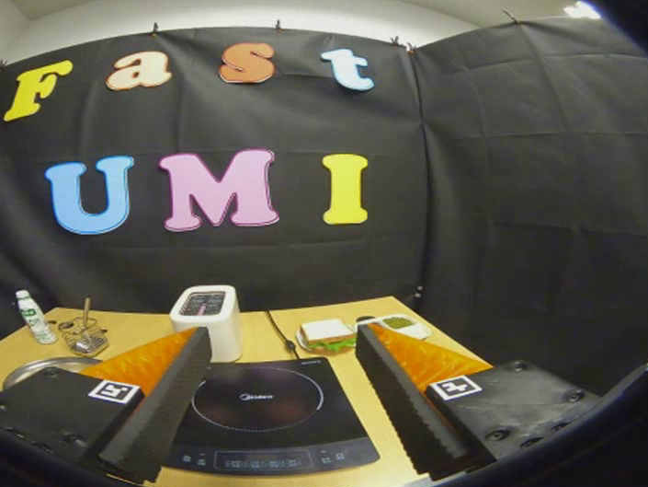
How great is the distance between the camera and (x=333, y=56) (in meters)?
0.803

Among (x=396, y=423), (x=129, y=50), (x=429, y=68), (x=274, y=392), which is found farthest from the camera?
(x=429, y=68)

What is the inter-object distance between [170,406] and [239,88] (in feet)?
3.077

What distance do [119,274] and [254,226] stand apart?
0.501m

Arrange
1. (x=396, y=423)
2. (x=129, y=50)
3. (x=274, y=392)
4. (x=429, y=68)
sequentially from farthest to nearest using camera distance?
(x=429, y=68) → (x=129, y=50) → (x=274, y=392) → (x=396, y=423)

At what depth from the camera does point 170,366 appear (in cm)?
8.9

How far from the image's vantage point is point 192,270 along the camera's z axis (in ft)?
2.651

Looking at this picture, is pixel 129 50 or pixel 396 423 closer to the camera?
pixel 396 423

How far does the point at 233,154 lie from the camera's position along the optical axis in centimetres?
77.7

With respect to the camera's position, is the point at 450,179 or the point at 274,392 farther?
the point at 450,179

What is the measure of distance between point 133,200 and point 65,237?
32.4 centimetres

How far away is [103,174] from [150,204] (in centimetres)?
21.4

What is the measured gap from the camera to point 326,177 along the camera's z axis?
893 millimetres

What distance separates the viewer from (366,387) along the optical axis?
0.444m

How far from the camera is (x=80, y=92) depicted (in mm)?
513

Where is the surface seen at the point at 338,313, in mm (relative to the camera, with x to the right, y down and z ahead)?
(50, 241, 829)

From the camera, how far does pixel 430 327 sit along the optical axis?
64.9 cm

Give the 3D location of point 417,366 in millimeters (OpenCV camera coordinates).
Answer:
(41, 57, 99)

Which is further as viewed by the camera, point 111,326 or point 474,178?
point 474,178

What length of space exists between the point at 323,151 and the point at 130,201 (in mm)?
647

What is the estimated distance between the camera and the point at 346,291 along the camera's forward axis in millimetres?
1008

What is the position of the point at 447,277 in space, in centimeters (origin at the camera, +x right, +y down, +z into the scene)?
(50.5, 15.6, 103.3)

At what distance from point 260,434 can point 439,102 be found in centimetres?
124.0
